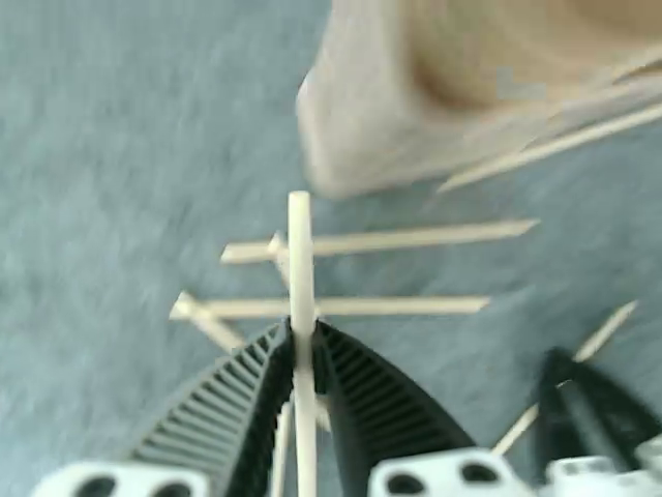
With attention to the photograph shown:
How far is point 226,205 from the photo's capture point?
0.258 metres

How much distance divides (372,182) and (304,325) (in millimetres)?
147

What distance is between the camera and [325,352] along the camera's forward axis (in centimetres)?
11.2

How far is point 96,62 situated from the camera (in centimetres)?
24.4

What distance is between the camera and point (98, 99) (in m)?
0.246

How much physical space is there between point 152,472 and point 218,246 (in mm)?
192

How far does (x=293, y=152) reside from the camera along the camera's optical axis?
0.258 meters

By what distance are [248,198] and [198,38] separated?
0.086 metres

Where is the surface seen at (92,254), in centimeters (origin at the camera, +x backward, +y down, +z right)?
(-25.3, 0.6, -12.2)

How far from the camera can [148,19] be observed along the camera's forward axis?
0.800 ft

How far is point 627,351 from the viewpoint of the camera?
31.6cm

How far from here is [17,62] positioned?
0.787ft

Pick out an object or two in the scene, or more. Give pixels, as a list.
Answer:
- wooden chopstick [301,260]

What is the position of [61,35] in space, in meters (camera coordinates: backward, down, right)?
(-0.241, -0.106, -0.132)

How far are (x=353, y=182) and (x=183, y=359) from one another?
137mm
